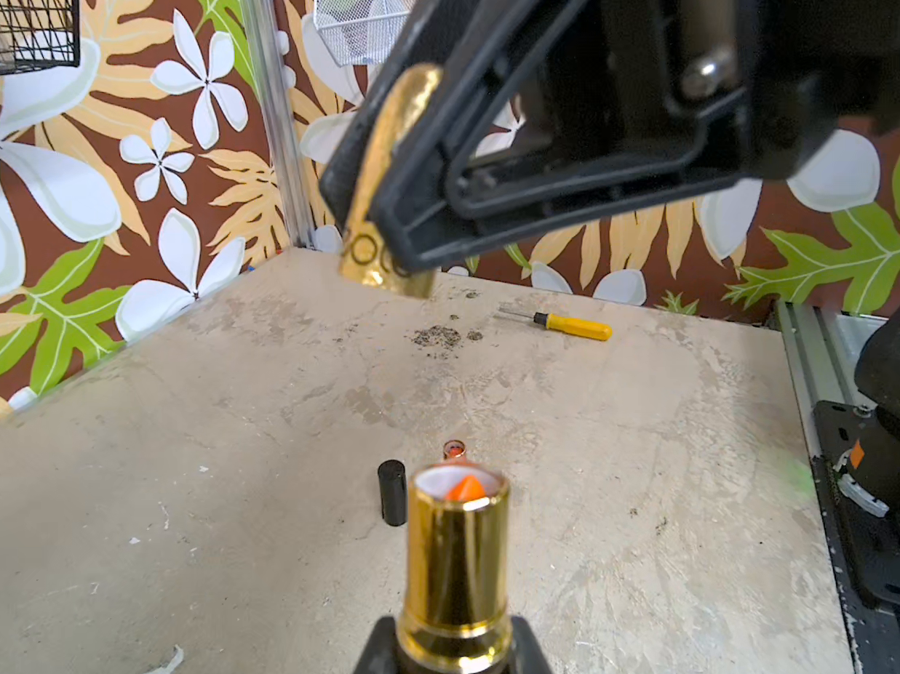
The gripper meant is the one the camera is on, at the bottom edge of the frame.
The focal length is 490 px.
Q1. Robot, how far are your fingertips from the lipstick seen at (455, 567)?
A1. Looks like 34 millimetres.

